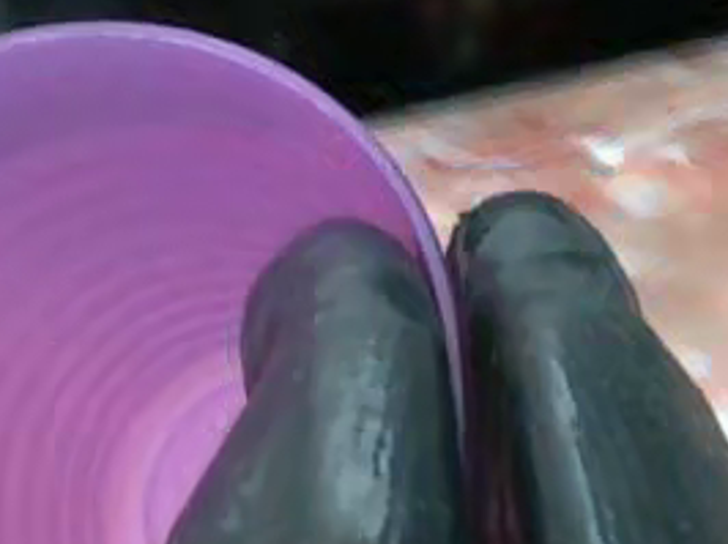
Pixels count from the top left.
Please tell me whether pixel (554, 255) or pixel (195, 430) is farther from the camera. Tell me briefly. Pixel (195, 430) is the more distant one.
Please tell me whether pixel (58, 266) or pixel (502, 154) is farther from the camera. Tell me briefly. Pixel (502, 154) is the more distant one.
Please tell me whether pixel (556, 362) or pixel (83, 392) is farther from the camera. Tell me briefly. Pixel (83, 392) is the more distant one.
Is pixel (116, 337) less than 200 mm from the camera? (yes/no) Yes.
